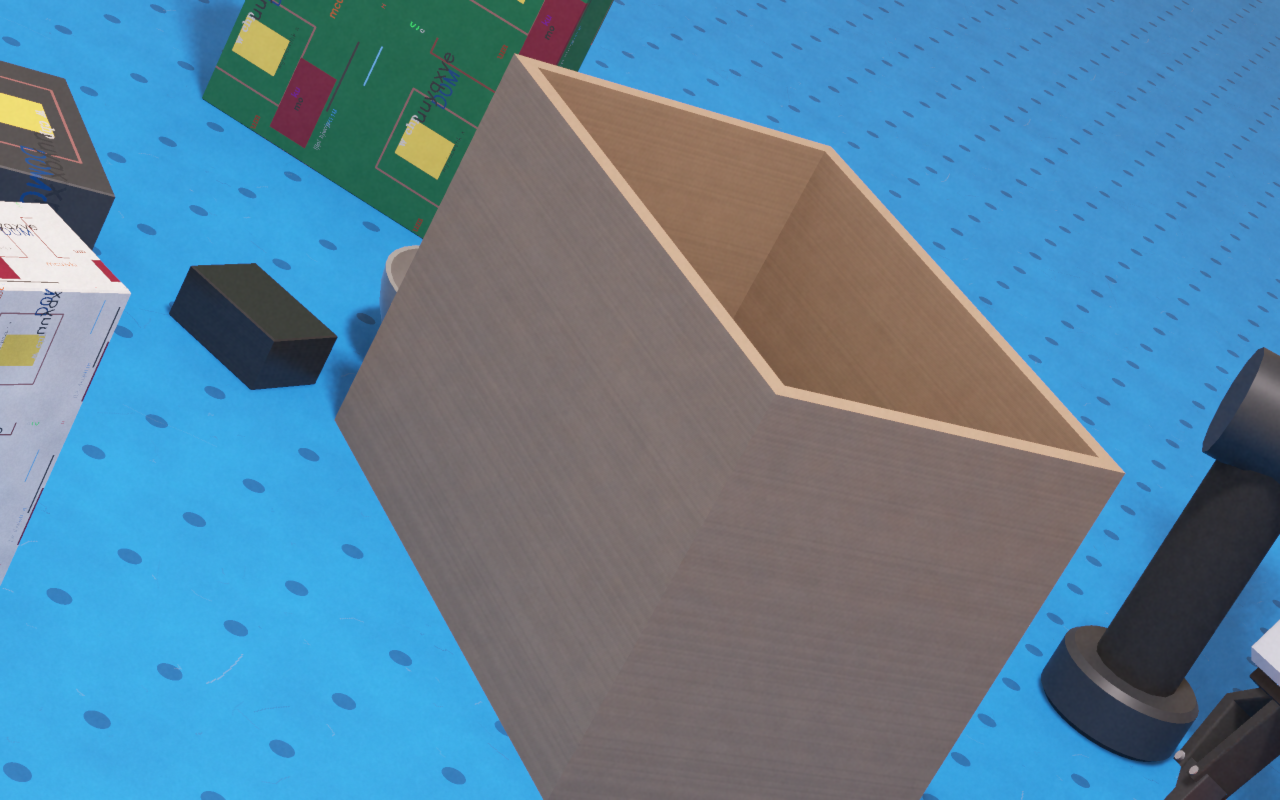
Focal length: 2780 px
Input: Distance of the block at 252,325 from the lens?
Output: 1.42m
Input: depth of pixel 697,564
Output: 1.17m
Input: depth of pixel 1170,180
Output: 2.69m
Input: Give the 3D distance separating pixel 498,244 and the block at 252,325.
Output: 0.16m
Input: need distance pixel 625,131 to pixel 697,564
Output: 0.30m
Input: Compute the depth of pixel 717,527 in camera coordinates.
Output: 1.16m
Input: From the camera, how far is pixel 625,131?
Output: 1.40m
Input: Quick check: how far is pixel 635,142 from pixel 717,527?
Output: 0.30m
